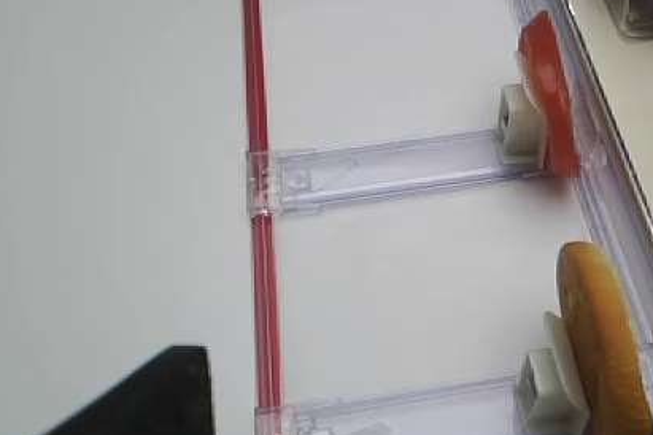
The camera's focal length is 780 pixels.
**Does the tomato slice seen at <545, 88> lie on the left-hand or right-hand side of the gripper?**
right

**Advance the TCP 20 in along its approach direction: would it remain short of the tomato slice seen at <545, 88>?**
no

